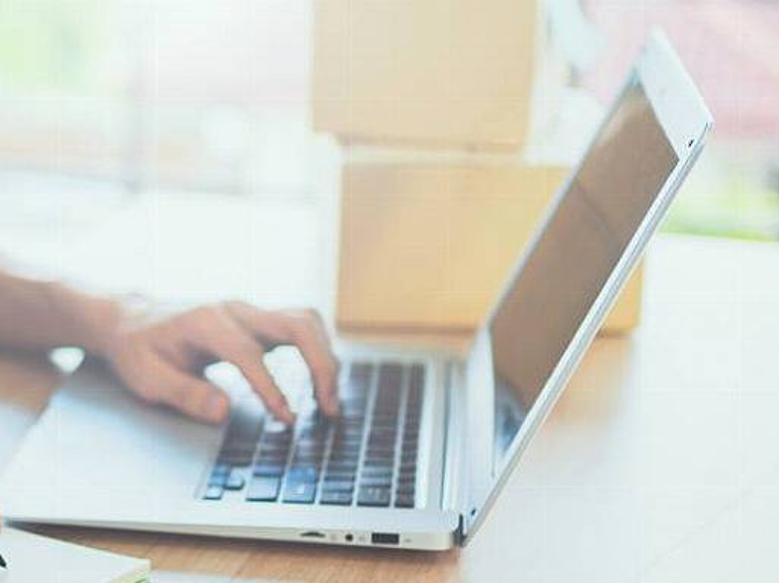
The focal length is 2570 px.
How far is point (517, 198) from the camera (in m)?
1.55
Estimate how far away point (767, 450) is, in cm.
133.2
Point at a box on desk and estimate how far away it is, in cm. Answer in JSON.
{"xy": [442, 237], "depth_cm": 156.5}
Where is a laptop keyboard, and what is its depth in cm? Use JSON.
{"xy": [328, 445], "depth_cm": 132.1}
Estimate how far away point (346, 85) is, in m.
1.58
